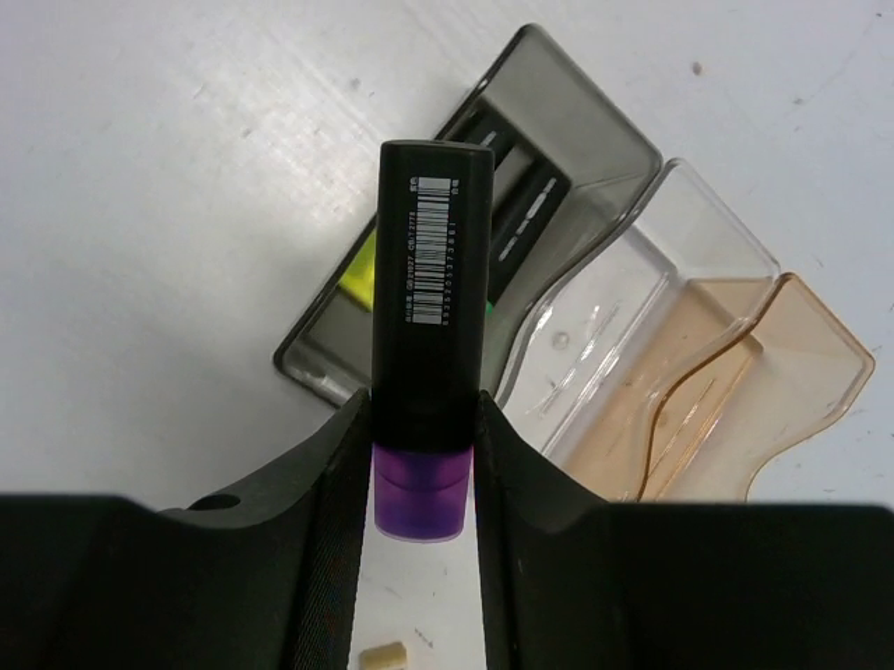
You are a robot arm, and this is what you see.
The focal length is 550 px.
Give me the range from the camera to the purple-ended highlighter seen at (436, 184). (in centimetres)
~11.7 cm

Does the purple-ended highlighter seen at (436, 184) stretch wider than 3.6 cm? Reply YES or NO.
NO

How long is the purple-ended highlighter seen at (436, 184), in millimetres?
~99 mm

